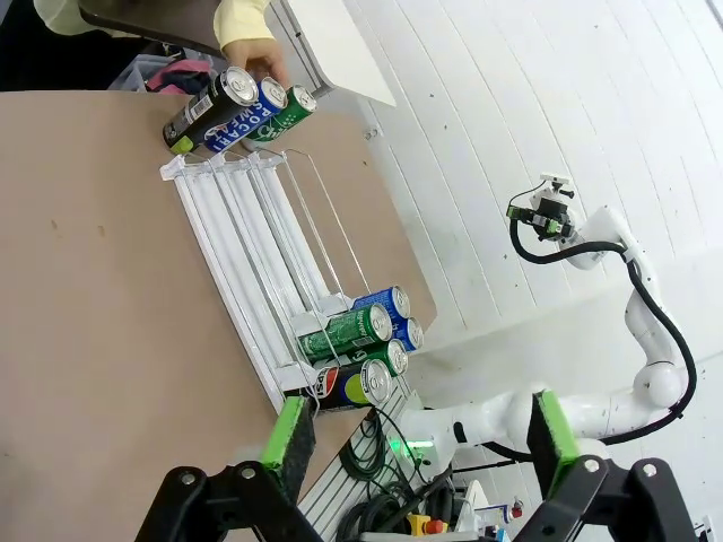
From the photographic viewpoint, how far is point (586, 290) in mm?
1738

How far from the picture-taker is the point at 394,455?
0.96 metres

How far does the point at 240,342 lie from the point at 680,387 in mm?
877

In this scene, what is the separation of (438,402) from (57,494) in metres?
2.19

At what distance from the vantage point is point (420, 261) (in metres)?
2.07

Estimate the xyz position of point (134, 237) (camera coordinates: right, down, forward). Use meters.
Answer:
(-0.252, -0.042, 0.412)

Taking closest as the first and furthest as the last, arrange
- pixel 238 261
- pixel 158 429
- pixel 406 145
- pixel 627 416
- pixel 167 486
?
pixel 167 486, pixel 158 429, pixel 238 261, pixel 627 416, pixel 406 145

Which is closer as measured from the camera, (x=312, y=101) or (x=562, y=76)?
(x=312, y=101)

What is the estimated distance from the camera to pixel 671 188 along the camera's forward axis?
4.798 ft

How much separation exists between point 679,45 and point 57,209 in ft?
7.32

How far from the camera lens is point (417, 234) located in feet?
6.72

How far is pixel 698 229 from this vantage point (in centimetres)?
143.8

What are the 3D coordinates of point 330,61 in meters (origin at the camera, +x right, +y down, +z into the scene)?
(-0.088, -0.641, 1.112)

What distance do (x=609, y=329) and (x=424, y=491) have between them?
4.330ft

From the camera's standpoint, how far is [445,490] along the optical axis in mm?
1083

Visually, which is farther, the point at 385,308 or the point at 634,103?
the point at 634,103

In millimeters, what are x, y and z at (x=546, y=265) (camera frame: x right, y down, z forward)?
(882, -45, 1803)

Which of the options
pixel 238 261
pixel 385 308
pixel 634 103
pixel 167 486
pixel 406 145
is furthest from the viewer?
pixel 406 145

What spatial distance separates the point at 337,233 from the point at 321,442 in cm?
39.6

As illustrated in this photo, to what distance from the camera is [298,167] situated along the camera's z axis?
0.75m

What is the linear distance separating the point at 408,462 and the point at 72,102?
3.362 feet

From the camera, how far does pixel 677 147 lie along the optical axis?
4.598 feet
